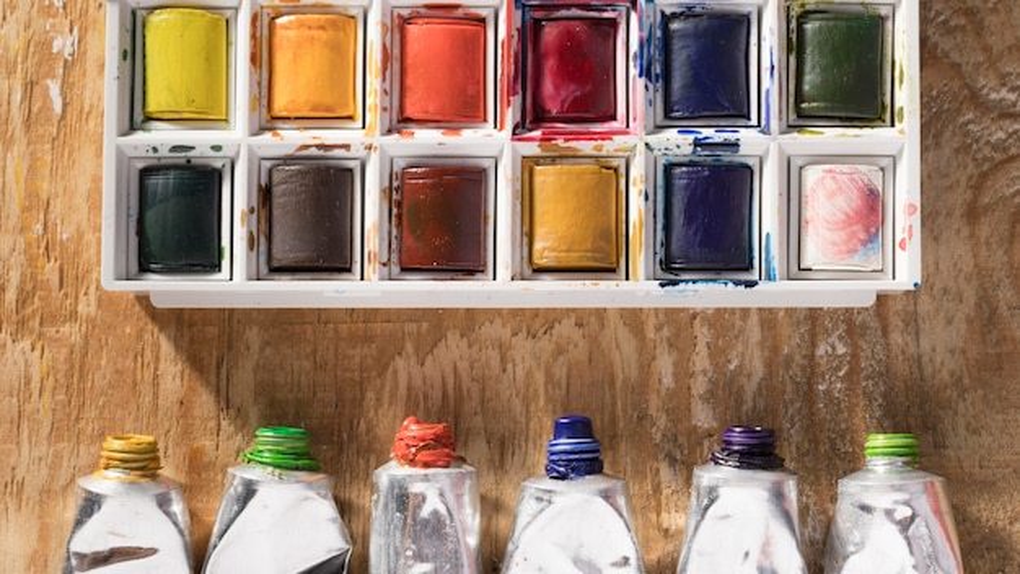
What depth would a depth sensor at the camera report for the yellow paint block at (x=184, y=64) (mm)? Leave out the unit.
369
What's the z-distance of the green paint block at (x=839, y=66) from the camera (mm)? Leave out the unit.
369
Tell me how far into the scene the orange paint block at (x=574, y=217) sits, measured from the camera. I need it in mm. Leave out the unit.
368
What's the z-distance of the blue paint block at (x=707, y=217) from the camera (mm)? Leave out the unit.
369
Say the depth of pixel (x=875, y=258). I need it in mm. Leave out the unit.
369
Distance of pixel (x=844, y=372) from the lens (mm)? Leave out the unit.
390
